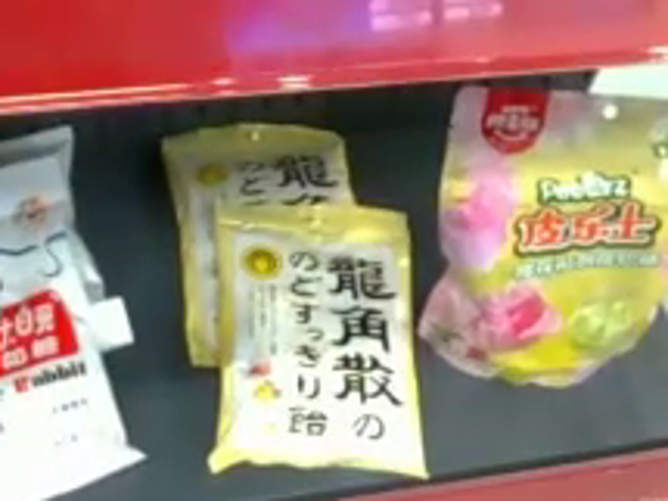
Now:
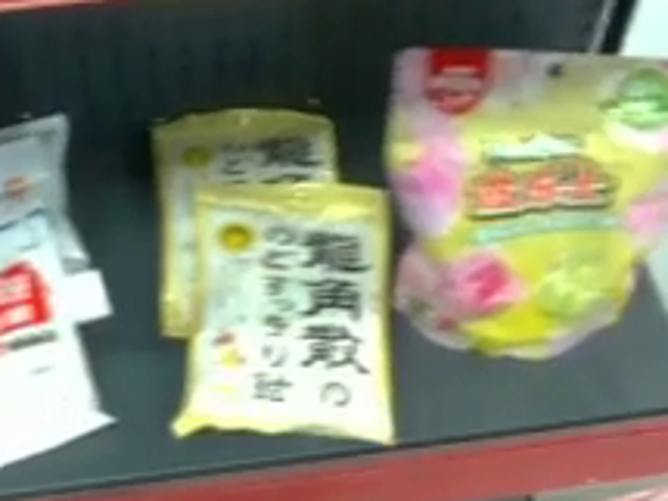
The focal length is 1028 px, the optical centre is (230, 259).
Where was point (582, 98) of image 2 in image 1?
[634, 140]
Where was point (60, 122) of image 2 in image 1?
[66, 134]
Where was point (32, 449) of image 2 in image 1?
[62, 488]
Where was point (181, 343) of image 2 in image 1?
[210, 374]
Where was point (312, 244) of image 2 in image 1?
[337, 269]
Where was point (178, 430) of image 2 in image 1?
[213, 466]
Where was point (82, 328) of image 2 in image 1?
[105, 358]
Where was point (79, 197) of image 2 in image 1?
[87, 213]
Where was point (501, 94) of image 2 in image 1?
[556, 135]
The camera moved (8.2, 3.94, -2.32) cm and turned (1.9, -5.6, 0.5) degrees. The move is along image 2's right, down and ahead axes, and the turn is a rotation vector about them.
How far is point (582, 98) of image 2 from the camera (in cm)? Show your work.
Match in image 1: (634, 140)
Lens distortion: small
Without the rotation = (634, 140) rotated by (-1.9, 5.6, -0.5) degrees = (752, 166)
Parallax in x = 752 - 582 = 170 px
Pixels from centre = 752 - 230 = 522 px
Depth = (focal length * move right - pixels from centre * move ahead) / parallax = (1028 * 8.2 - 522 * (-2.32)) / 170 = (8429.6 - (-1211.04)) / 170 = 9640.64 / 170 = 56.7 cm
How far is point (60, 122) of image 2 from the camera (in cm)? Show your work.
Match in image 1: (66, 134)
Lens distortion: small
Without the rotation = (66, 134) rotated by (-1.9, 5.6, -0.5) degrees = (167, 171)
Parallax in x = 167 - 60 = 107 px
Pixels from centre = 167 - 230 = -63 px
Depth = (focal length * move right - pixels from centre * move ahead) / parallax = (1028 * 8.2 - (-63) * (-2.32)) / 107 = (8429.6 - 146.16) / 107 = 8283.44 / 107 = 77.4 cm
